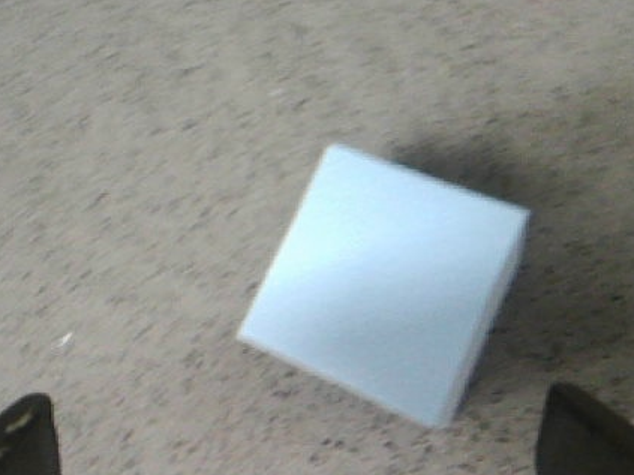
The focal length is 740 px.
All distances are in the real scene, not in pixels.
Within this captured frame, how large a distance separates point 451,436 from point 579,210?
0.087 meters

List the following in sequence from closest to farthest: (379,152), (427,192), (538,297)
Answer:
(427,192) → (538,297) → (379,152)

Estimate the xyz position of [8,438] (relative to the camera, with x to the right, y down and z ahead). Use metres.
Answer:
(-0.041, 0.026, 0.097)

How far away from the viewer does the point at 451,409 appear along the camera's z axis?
0.215 m

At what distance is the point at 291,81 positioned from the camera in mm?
289

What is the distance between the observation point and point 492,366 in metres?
0.246

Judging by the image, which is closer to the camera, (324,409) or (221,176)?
(324,409)

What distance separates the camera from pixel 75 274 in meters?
0.289

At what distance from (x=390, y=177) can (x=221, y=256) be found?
0.094m

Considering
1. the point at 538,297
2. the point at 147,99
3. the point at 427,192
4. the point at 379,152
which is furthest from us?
the point at 147,99

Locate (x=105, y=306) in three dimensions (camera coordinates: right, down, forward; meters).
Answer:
(-0.082, 0.027, 0.283)

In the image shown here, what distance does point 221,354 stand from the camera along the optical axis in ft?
0.880

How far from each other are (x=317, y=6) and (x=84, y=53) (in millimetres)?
102

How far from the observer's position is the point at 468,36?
0.907 ft

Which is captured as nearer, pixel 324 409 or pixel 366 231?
pixel 366 231

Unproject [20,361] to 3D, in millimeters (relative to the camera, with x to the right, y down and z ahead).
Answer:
(-115, 48, 285)

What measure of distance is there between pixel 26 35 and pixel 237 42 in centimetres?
9.9

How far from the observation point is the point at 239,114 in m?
0.290

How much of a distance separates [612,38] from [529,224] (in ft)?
0.238

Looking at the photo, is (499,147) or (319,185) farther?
(499,147)

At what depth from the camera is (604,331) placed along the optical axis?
0.241m

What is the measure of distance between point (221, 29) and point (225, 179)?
2.55 inches

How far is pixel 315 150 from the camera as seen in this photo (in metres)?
0.279
